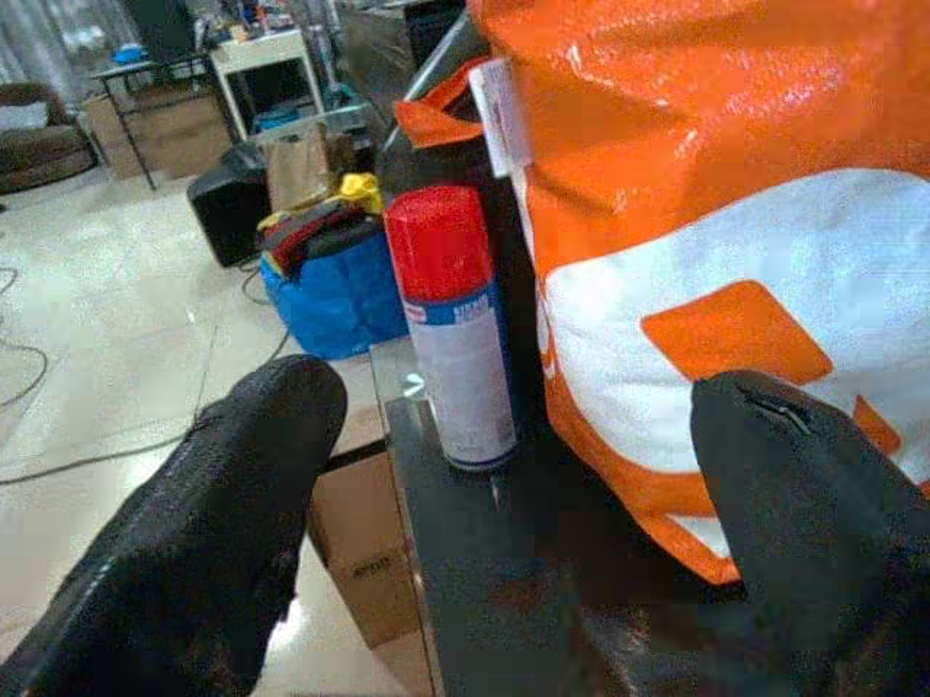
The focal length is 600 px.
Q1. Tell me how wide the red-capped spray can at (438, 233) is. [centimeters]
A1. 6 cm.

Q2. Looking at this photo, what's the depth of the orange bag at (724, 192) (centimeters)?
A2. 22 cm.

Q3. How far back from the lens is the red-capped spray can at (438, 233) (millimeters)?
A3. 325 mm.

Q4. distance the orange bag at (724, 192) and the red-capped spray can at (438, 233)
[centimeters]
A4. 15 cm.

